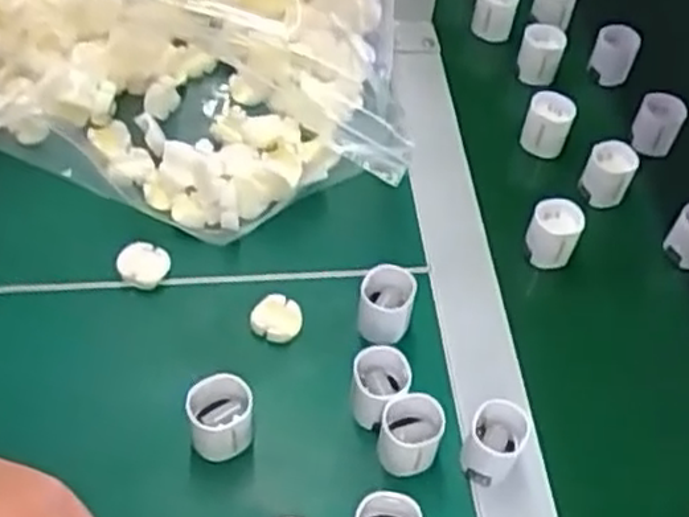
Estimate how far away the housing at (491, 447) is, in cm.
45.4
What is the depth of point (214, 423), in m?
0.427
